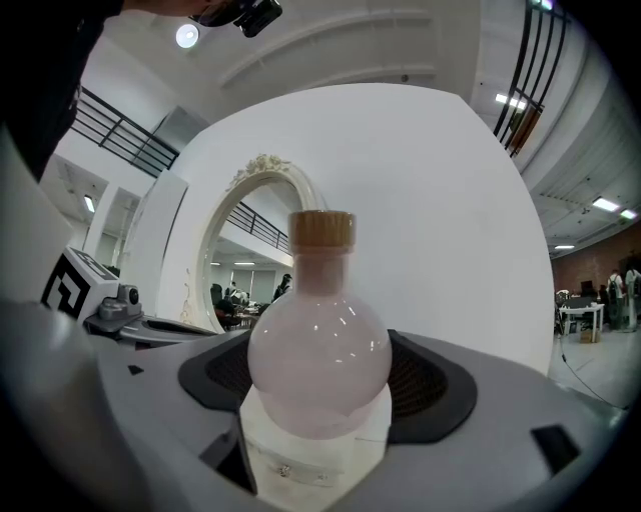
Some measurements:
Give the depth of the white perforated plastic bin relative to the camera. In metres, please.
I can't find the white perforated plastic bin in this picture.
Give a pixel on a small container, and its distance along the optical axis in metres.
(318, 359), 0.051 meters
